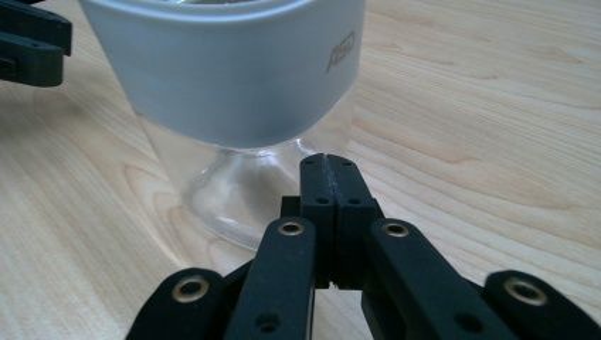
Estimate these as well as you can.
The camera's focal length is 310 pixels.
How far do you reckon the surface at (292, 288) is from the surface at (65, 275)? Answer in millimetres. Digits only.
135
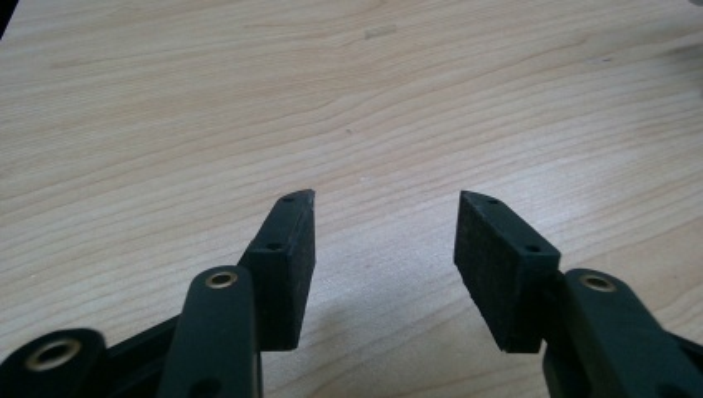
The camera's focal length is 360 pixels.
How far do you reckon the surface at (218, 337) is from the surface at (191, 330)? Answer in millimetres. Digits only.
5
